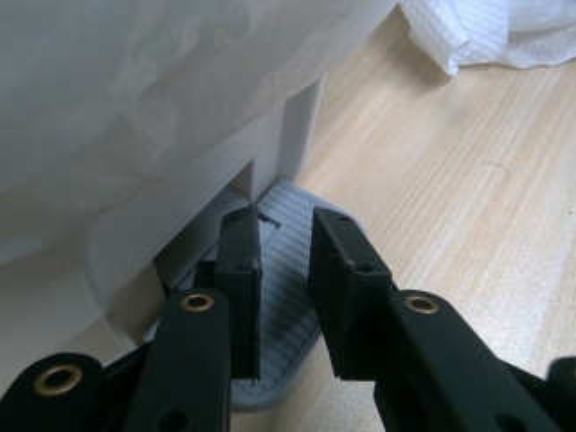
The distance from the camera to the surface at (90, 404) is 48 mm.
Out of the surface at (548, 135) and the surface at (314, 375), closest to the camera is the surface at (314, 375).
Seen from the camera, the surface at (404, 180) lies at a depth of 156 mm.
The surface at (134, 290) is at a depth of 74 mm.
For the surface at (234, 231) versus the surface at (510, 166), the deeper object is the surface at (510, 166).
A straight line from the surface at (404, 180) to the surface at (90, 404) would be 134 mm long.
